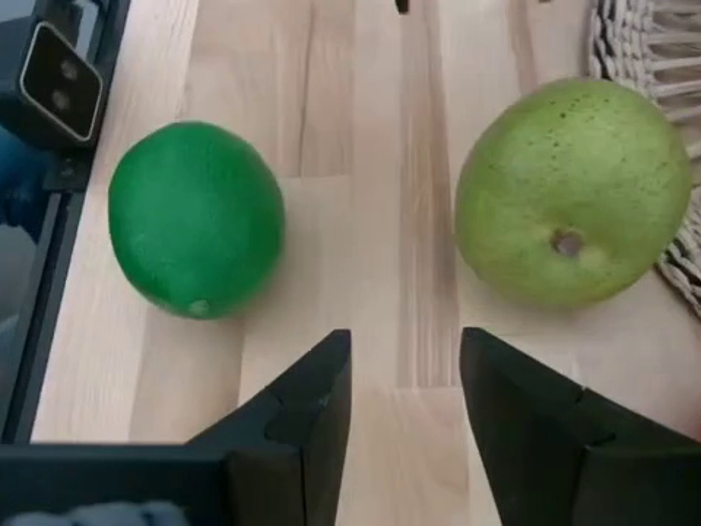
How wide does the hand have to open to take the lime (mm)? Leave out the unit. 63
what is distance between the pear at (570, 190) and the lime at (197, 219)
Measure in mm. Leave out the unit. 122
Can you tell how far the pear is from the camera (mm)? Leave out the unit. 144
